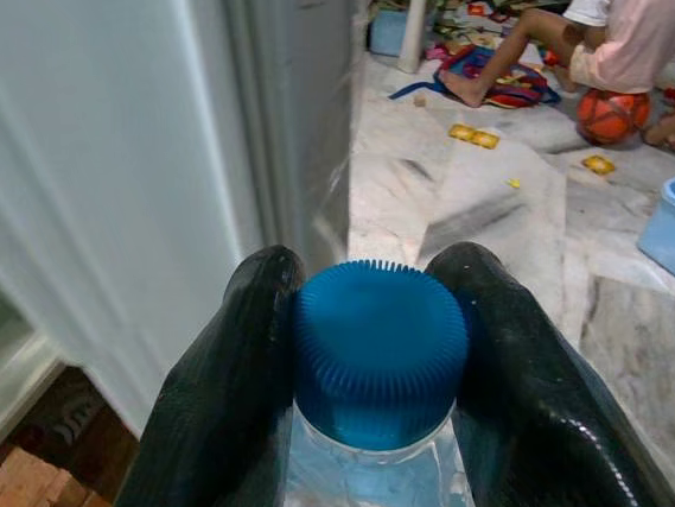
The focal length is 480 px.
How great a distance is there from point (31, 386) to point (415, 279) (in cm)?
65.2

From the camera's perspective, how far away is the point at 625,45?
1170 millimetres

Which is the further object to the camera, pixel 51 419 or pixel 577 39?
pixel 577 39

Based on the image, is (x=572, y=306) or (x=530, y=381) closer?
(x=530, y=381)

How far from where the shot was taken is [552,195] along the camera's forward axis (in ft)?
4.078

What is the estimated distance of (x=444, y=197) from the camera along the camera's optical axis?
122.2 cm

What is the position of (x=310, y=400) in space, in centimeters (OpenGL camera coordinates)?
(-0.4, -2.3, -7.5)

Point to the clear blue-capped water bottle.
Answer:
[380,344]

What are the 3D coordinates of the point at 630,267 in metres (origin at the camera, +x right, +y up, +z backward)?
(0.660, -0.032, -1.080)

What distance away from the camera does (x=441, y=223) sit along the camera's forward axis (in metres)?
1.153

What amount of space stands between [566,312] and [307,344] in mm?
1038

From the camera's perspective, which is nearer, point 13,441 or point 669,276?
point 13,441

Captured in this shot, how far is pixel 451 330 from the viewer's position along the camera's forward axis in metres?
0.075

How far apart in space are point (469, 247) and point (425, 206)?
1129mm

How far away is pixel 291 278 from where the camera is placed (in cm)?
8.6

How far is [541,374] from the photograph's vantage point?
6.2 cm

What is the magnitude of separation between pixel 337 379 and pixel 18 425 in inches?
27.29

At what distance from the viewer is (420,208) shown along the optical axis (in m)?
1.190
